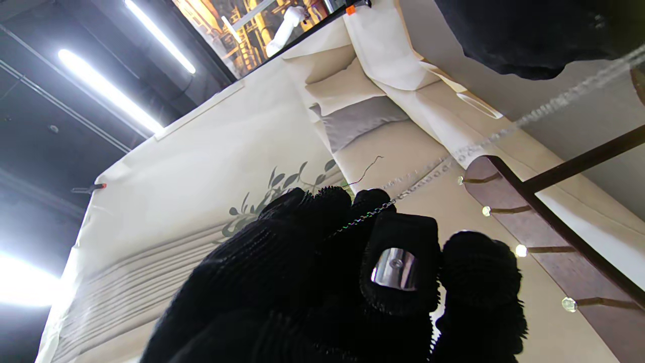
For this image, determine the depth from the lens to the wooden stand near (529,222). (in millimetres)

233 millimetres

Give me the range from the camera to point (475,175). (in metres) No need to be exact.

0.29 metres

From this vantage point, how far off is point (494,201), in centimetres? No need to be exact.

26 centimetres

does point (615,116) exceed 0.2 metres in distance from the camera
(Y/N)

Y

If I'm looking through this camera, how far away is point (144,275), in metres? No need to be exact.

0.63 metres

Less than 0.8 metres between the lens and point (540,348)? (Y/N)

Y

